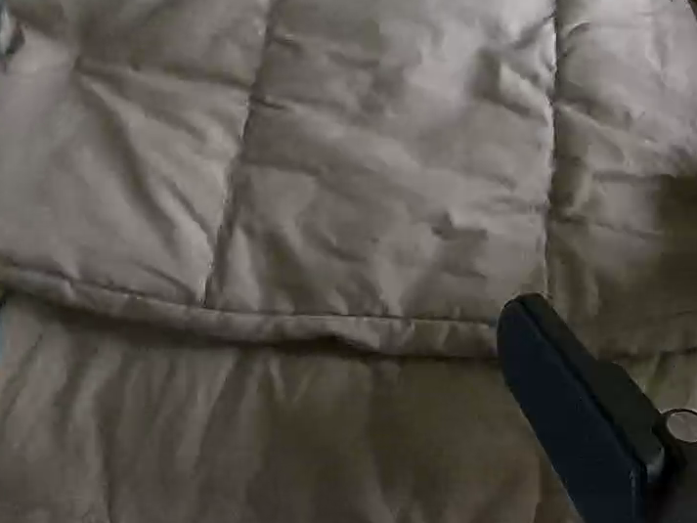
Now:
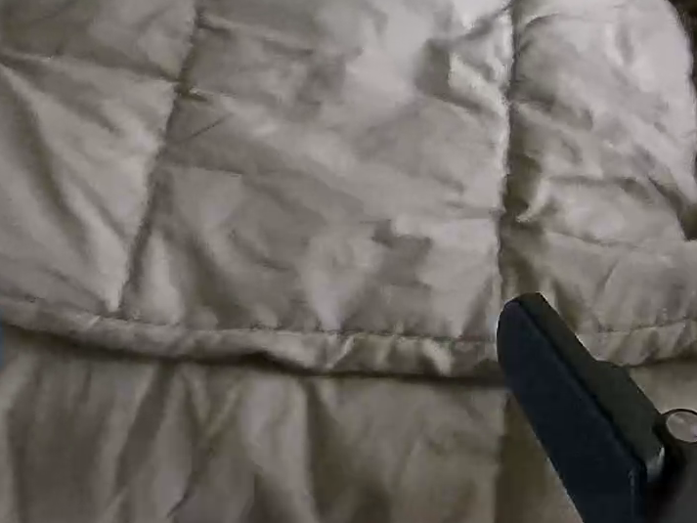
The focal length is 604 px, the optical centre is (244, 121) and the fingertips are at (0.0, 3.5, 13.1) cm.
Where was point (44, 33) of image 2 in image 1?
[125, 46]
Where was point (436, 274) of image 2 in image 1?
[490, 263]
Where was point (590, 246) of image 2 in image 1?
[631, 238]
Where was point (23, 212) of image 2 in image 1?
[115, 212]
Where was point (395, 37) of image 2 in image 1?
[449, 47]
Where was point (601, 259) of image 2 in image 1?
[640, 250]
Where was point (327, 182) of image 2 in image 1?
[392, 180]
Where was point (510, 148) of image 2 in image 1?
[556, 147]
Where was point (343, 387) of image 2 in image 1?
[406, 369]
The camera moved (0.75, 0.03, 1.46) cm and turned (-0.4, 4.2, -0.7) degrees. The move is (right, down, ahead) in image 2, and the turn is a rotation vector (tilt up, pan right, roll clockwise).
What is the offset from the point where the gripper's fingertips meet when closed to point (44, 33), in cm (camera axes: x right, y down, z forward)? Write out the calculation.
Same point in image 1: (125, 46)
Lens distortion: too large to triangulate
Depth by eye ≈ 15.9 cm
Right of the camera ≈ -5.5 cm
Down from the camera ≈ -2.4 cm
From the fingertips = (right, down, depth) − fingertips = (-5.5, -2.4, 15.9) − (0.0, 3.5, 13.1) = (-5.5, -5.9, 2.8) cm
Between the fingers? no
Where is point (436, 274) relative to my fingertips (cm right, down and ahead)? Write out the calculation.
Same point in image 1: (490, 263)
Lens distortion: too large to triangulate
Depth by eye ≈ 14.6 cm
Right of the camera ≈ 4.9 cm
Down from the camera ≈ 3.9 cm
From the fingertips = (right, down, depth) − fingertips = (4.9, 3.9, 14.6) − (0.0, 3.5, 13.1) = (4.9, 0.4, 1.5) cm
Between the fingers? maybe
